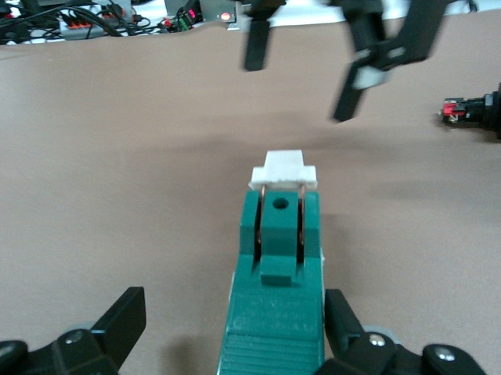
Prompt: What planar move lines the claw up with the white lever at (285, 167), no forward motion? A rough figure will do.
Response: The offset is 30 mm to the right and 74 mm up.

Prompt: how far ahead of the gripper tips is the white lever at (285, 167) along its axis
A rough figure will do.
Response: The white lever at (285, 167): 26 mm.

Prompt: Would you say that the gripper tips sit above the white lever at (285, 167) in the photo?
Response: No.

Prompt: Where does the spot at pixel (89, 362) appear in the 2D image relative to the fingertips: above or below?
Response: The spot at pixel (89, 362) appears below the fingertips in the 2D image.

